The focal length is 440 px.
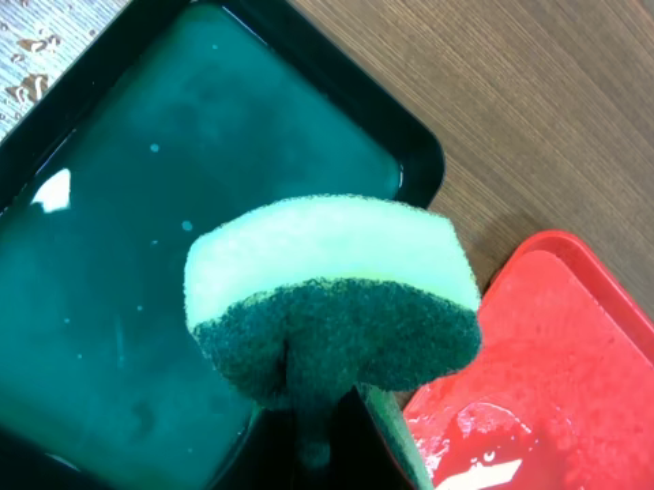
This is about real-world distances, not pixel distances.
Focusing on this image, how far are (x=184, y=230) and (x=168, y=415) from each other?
104mm

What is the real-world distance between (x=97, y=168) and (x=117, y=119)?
0.097 feet

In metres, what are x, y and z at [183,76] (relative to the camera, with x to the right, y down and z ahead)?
(-0.083, -0.097, 0.253)

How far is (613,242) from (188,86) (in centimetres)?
35.1

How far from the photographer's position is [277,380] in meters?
0.084

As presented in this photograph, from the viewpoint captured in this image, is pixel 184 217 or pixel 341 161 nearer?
pixel 184 217

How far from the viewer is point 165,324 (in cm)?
24.5

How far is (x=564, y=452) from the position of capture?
1.113 ft

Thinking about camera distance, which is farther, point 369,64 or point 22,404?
point 369,64

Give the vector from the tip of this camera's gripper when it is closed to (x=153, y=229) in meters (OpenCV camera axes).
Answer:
(-0.094, -0.043, 0.150)

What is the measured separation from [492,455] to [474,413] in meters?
0.035

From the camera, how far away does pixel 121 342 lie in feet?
0.778

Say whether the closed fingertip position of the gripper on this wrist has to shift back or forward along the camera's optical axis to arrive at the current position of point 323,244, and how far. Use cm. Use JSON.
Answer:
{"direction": "back", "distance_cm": 1.8}

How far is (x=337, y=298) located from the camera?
74 mm

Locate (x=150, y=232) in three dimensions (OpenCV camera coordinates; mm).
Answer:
(-98, -7, 244)

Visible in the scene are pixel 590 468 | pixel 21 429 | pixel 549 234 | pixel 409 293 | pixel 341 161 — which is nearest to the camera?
pixel 409 293

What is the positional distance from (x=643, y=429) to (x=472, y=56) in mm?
334

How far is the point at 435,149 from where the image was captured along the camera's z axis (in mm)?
264

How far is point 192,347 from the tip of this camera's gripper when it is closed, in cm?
17.3

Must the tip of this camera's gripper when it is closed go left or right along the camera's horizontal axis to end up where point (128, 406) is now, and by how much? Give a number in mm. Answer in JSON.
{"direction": "left", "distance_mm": 105}

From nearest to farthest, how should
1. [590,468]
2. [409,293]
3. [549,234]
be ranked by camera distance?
[409,293]
[549,234]
[590,468]

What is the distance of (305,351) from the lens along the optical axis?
0.079 meters

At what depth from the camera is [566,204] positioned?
353 millimetres

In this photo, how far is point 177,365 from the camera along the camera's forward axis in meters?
0.247

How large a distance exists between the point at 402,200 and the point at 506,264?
95 mm

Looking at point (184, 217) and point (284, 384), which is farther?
point (184, 217)

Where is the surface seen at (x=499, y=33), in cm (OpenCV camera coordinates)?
(13.1, -16.1, 33.8)
